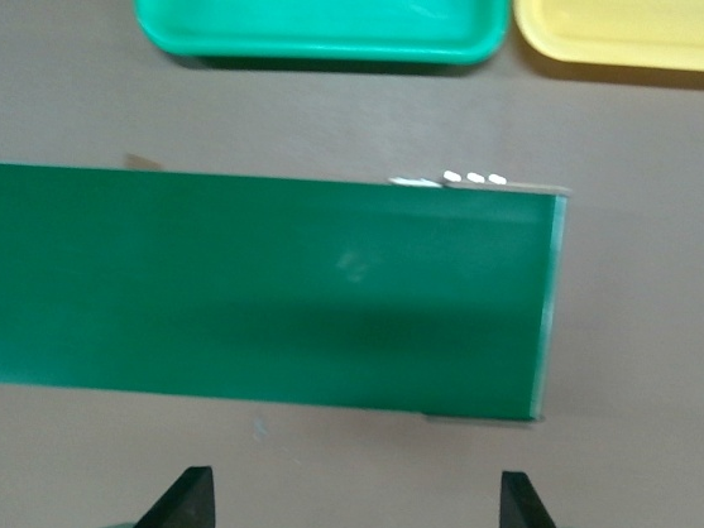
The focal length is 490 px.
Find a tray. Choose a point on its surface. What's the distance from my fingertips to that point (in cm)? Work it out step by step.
Where the fingertips would meet: at (361, 483), depth ≈ 16.4 cm
Tray: at (374, 30), depth ≈ 35.0 cm
Forward = object depth - fingertip depth = 35.0 - 16.4 = 18.6 cm
Right of the fingertips ≈ -0.3 cm
Down from the fingertips ≈ -25.7 cm
Total distance = sqrt(forward^2 + right^2 + down^2) = sqrt(18.6^2 + (-0.3)^2 + (-25.7)^2) = 31.7 cm
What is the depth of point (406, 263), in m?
0.31
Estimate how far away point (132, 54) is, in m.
0.36
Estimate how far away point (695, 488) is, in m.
0.41
